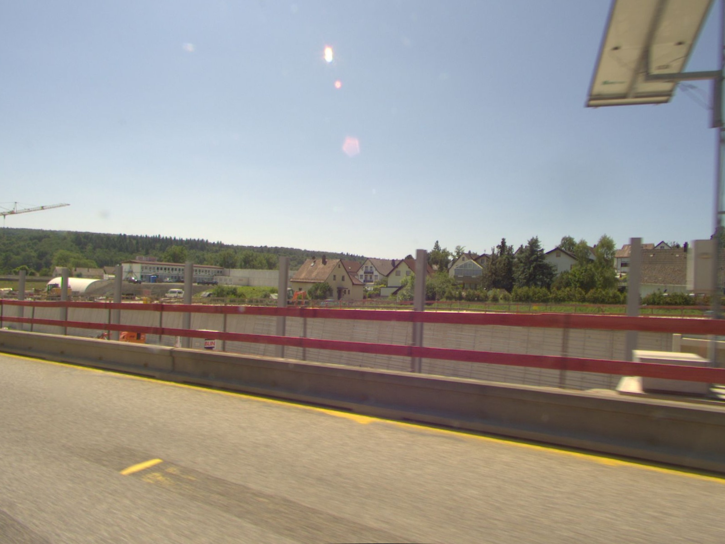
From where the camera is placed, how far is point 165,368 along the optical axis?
24.9 feet

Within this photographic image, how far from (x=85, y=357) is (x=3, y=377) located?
1.38m

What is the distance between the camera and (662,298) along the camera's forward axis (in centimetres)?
4511

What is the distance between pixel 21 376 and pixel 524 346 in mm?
28763

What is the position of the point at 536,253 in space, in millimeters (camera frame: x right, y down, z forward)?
(27737, -2905, 69727)

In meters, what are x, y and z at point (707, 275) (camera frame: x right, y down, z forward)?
(4.25, 0.04, 5.31)

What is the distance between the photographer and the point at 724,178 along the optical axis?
539cm

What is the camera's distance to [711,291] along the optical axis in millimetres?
5295

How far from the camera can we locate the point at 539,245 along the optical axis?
70.8 metres

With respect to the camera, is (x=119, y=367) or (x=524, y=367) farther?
(x=524, y=367)

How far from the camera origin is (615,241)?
6445cm

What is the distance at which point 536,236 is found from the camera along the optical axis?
2789 inches

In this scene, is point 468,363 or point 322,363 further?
point 322,363

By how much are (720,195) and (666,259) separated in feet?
210

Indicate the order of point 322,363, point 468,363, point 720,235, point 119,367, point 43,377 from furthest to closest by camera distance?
point 322,363, point 468,363, point 119,367, point 43,377, point 720,235

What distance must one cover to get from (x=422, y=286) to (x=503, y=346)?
21869mm

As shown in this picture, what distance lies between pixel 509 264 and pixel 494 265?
2.73m

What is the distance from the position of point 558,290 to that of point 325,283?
37.9 m

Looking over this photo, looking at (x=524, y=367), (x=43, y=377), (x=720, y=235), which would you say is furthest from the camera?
(x=524, y=367)

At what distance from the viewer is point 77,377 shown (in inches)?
301

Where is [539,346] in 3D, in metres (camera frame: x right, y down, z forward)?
(12.19, 4.88, 30.05)

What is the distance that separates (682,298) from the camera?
44.2 m

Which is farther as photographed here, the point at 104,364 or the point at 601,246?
the point at 601,246
